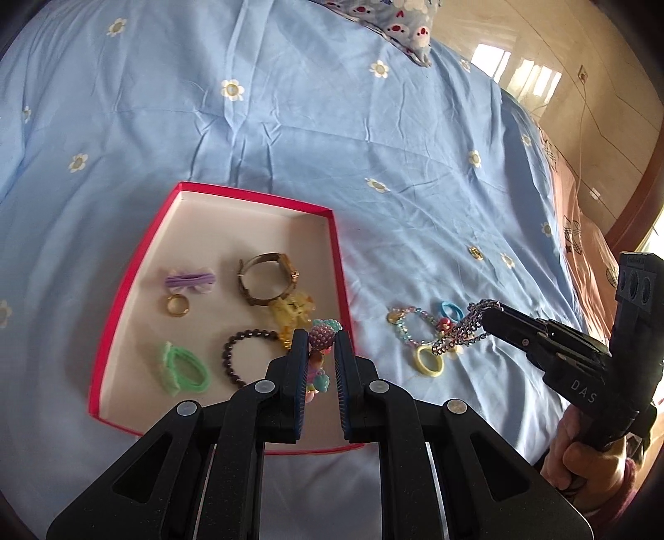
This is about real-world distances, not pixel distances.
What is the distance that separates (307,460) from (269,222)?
269 mm

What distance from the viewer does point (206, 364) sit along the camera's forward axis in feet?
0.62

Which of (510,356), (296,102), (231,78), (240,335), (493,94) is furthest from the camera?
(493,94)

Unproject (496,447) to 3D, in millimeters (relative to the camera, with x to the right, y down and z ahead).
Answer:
(48, 47, 45)

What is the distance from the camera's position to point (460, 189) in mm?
526

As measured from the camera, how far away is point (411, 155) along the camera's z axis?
19.56 inches

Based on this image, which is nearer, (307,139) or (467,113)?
(307,139)

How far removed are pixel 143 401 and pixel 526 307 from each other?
1.879 feet

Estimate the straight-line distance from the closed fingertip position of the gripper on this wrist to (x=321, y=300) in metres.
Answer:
0.14

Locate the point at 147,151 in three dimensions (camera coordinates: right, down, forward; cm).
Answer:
(-30.0, -21.2, 33.5)

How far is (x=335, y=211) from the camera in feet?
1.18

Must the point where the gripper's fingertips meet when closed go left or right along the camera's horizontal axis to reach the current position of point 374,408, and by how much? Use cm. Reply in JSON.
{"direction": "right", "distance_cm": 1.7}

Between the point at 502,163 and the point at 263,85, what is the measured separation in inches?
26.78

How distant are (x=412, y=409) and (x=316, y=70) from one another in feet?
1.82

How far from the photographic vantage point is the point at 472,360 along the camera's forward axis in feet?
0.87

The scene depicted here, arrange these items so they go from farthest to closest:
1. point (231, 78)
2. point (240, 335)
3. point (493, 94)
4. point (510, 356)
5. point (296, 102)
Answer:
point (493, 94) → point (296, 102) → point (231, 78) → point (510, 356) → point (240, 335)

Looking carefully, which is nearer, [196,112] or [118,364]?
[118,364]

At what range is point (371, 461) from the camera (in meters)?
0.17

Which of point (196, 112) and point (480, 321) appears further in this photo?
point (196, 112)

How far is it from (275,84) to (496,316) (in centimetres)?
49.9

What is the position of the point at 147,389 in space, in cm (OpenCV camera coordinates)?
(-13.7, 9.2, 15.5)

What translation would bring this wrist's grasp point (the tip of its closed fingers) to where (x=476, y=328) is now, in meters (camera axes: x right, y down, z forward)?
(0.117, 0.006, 0.033)

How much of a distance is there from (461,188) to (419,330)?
432 millimetres

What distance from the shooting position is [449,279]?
0.35 metres

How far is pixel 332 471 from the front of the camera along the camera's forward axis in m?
0.16

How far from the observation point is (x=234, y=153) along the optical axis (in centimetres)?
39.9

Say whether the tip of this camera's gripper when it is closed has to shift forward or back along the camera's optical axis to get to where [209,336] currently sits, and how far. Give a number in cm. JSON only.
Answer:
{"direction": "forward", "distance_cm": 7.6}
